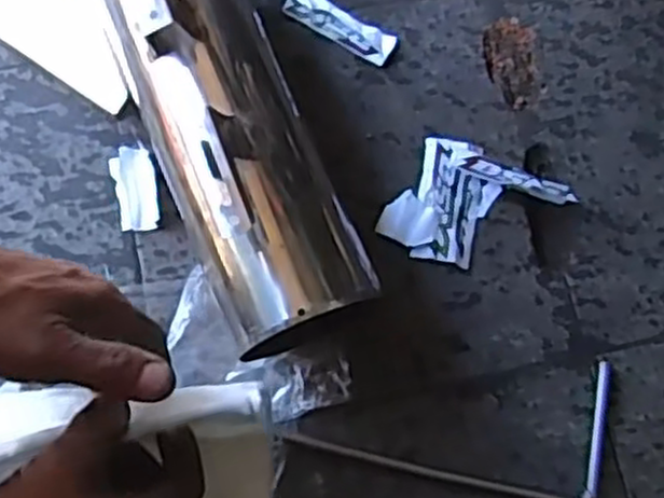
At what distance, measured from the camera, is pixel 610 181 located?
59.8 centimetres

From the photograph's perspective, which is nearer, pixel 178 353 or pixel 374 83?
pixel 178 353

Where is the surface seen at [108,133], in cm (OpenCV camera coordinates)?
(-16.4, -8.5, 60.1)

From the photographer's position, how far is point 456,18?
63.0 centimetres

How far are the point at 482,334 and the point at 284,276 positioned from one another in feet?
0.55

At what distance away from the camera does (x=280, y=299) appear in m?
0.48

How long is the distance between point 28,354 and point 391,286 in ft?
0.91

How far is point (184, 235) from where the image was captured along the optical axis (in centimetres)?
58.7

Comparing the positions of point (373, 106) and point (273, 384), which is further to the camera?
point (373, 106)

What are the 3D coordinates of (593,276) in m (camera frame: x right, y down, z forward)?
(0.188, 0.020, 0.581)

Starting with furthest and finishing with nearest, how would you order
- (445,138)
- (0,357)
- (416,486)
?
(445,138)
(416,486)
(0,357)

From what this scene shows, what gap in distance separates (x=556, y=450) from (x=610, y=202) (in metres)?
0.18

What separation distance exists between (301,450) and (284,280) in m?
0.13

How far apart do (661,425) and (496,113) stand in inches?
9.91

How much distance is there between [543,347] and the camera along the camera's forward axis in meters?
0.57

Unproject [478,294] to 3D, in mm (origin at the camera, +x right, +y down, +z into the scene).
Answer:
(104, 33, 579)

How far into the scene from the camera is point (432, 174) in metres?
0.59

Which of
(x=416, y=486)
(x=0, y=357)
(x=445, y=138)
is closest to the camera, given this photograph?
(x=0, y=357)

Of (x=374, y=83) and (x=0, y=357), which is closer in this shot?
(x=0, y=357)

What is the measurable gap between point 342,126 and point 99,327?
278 millimetres

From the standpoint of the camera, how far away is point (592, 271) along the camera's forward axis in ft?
1.91

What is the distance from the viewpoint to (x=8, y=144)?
60.0 cm

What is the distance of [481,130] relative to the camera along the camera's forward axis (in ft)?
1.99
